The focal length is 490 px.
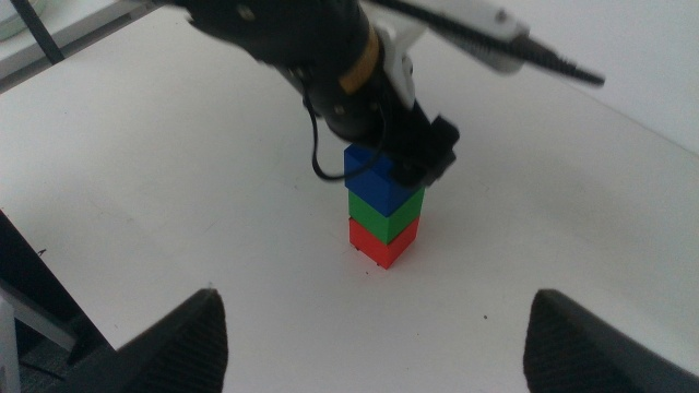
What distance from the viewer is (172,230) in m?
0.532

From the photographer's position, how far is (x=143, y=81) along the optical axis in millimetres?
649

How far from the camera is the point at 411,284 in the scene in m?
0.497

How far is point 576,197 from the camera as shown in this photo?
1.808 feet

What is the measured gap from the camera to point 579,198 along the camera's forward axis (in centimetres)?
55.0

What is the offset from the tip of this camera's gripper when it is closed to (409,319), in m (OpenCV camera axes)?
(0.051, 0.088, 0.360)

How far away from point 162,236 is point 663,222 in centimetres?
53.7

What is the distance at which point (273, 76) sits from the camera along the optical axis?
652 millimetres

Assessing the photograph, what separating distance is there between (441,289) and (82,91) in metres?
0.514

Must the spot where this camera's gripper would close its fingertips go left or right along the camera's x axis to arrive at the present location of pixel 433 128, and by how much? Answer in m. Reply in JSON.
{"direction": "right", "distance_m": 0.050}

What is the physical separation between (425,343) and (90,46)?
0.593 metres

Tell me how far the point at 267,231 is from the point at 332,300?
0.105m

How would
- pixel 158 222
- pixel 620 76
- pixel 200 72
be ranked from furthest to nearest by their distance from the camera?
pixel 200 72, pixel 620 76, pixel 158 222

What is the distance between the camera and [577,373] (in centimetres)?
9.5

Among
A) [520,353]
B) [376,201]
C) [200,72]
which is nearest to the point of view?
[376,201]

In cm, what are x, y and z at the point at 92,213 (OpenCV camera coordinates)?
(-28.2, 2.0, 54.4)

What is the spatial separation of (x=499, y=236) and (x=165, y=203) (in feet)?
1.201

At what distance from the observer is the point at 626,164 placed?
0.574m

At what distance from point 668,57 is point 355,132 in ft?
1.357

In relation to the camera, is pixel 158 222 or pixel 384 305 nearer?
pixel 384 305

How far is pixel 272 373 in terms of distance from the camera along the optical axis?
452mm

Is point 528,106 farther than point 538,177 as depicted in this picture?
Yes

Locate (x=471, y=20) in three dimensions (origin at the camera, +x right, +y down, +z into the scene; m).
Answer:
(0.072, -0.103, 0.292)

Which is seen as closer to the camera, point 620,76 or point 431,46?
point 620,76

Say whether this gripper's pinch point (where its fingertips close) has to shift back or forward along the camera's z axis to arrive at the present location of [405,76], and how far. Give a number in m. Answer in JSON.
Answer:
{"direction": "forward", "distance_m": 0.197}

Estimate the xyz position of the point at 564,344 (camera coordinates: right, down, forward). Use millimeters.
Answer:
(43, 30, 99)

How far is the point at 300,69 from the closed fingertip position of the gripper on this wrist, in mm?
171
